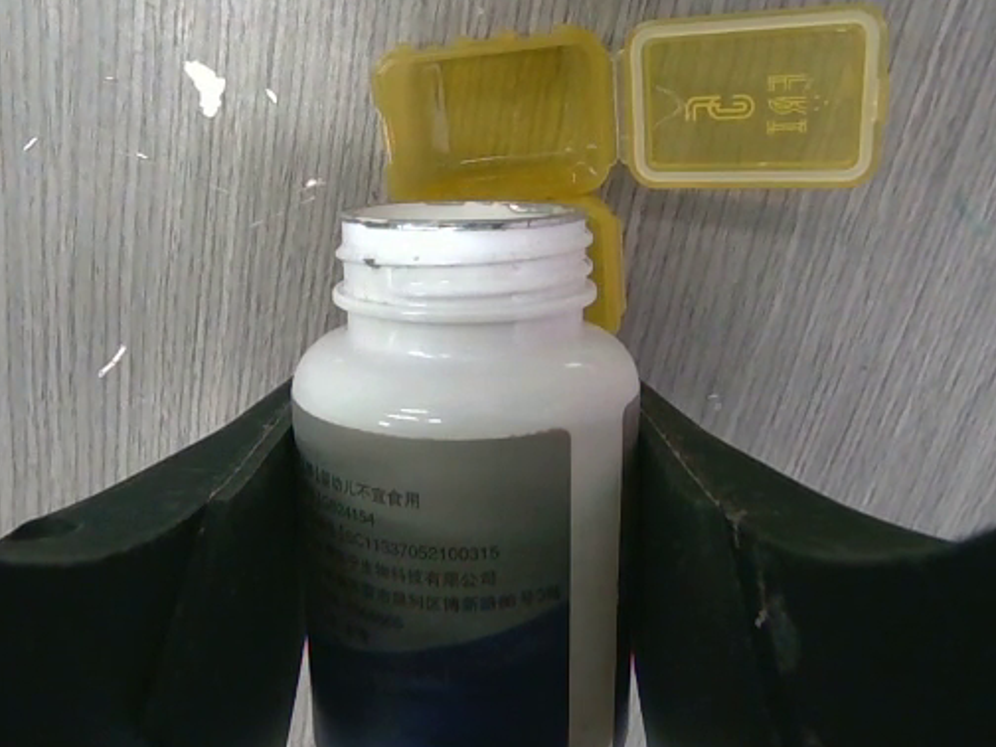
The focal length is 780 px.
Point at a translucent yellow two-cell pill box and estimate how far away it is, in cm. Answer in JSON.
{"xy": [755, 99], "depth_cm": 12.8}
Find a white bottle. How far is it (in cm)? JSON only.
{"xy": [465, 419], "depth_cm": 9.2}
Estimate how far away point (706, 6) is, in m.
0.149
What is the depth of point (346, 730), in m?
0.104
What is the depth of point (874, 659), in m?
0.052
